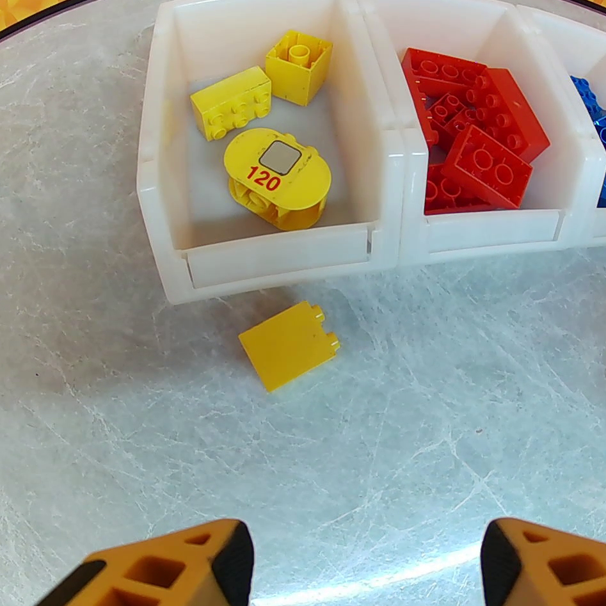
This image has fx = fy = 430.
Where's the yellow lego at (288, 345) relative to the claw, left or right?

Left

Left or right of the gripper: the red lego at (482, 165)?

Right

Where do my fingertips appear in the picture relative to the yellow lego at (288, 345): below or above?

Below

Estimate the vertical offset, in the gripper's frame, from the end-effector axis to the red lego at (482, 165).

Up 5.8 cm

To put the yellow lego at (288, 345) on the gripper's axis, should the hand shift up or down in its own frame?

Down

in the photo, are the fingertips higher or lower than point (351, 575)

Higher

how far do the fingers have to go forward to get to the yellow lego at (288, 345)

Approx. 11.9 cm

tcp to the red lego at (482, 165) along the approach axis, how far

Approx. 18.4 cm

